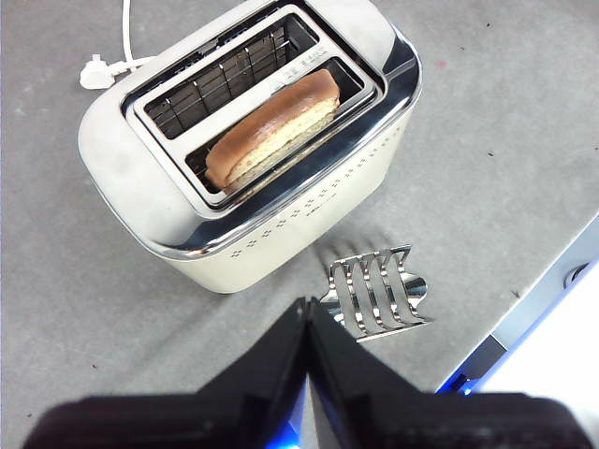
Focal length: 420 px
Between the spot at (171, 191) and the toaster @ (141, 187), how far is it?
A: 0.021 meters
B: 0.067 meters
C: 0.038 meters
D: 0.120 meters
A
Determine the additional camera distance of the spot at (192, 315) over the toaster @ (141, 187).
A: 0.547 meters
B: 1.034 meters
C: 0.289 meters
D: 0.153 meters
D
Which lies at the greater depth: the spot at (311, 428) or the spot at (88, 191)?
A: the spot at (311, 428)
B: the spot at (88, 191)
B
